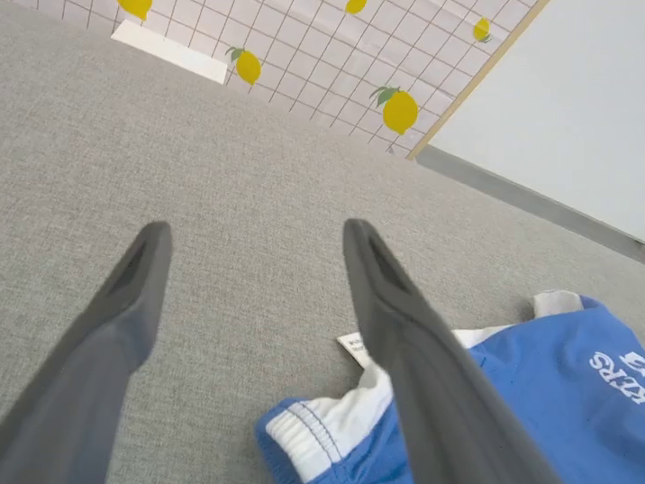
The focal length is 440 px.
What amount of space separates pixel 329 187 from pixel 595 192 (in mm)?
1337

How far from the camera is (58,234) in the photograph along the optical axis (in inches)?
7.95

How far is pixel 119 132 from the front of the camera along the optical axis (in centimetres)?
26.6

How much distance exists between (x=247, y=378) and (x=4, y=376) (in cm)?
10.4

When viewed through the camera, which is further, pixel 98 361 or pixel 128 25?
pixel 128 25

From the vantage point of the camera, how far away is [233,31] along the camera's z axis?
802mm

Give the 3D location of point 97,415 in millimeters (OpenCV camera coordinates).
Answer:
(-36, 29, 69)

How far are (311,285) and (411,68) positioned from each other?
751 mm

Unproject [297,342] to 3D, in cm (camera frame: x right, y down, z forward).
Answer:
(-1.3, 5.2, 23.7)

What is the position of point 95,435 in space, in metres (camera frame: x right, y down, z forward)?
(-0.036, 0.031, 0.068)

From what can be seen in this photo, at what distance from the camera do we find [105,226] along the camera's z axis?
0.218 m

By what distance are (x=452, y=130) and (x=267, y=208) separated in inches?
40.79

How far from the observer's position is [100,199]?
0.227m

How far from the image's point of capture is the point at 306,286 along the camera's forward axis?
26.4cm

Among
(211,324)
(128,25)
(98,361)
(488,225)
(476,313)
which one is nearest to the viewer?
(98,361)

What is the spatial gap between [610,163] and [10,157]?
149.2 cm

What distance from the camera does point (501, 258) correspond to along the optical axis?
0.408 m

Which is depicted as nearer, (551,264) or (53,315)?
(53,315)

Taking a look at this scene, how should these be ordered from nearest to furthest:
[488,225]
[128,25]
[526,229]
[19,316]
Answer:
[19,316] < [488,225] < [526,229] < [128,25]

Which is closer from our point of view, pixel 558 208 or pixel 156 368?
pixel 156 368

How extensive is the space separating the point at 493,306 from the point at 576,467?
12.2 cm

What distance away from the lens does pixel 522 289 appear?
38.9 centimetres

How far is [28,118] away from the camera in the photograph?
0.236m
